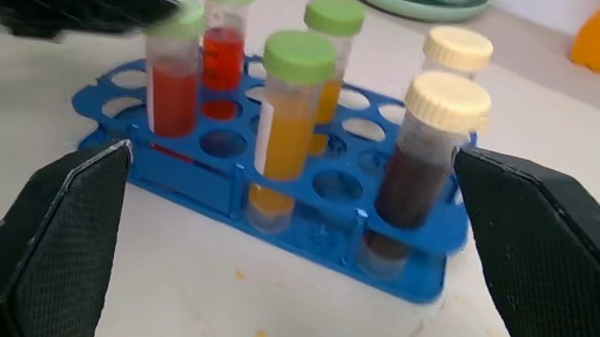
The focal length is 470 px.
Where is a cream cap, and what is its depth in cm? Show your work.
Pixel: (451, 103)
Edge pixels: (409, 89), (487, 115)
Size in pixels = √((487 - 409)² + (115 - 89)²) = 82 px
Physical size ≈ 3.3 cm
Depth = focal length × physical size / size in pixels = 470 × 3.3 / 82 = 18.9 cm
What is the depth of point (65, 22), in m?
0.216
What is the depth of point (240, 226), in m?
0.278
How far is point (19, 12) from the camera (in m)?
0.216
